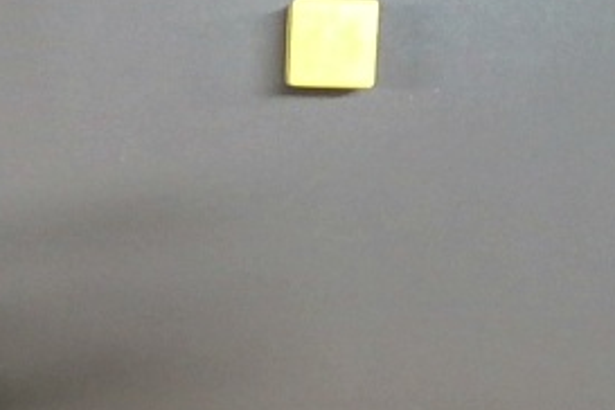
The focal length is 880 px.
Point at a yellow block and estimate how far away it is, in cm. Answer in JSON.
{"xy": [332, 43], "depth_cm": 51.3}
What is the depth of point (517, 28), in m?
0.55
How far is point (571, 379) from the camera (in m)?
0.60
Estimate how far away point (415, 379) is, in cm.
60.2
